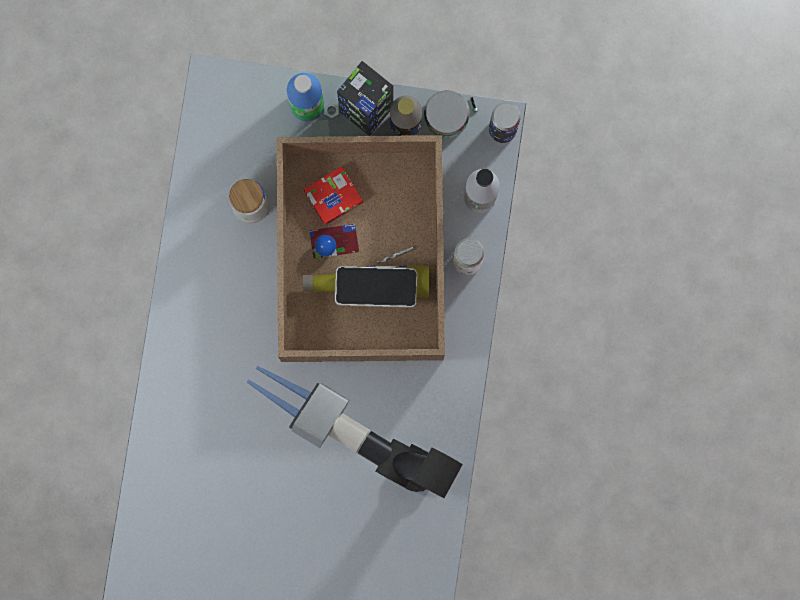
Let me check the distance from the spot at pixel x=784, y=239 to the can at x=468, y=256. Report lengths in metres.
1.28 meters

For this image, determine the depth of the card at x=341, y=239. Report lengths in metres.
4.24 meters

how far is it the card at x=341, y=239 to the bottle at x=405, y=116
Report lengths in metres.
0.28 meters

What is the distance between the camera and the can at x=468, y=256 in metres?
4.10 meters

Judging from the image, how far is the spot at pixel x=209, y=224 from the jar at x=248, y=201 in metres?
0.16 meters

depth of the bottle at x=405, y=116
Report lengths in metres.
4.12 meters

Estimate the distance between the camera and the spot at pixel x=318, y=308. Report lengths in metres.
4.23 meters

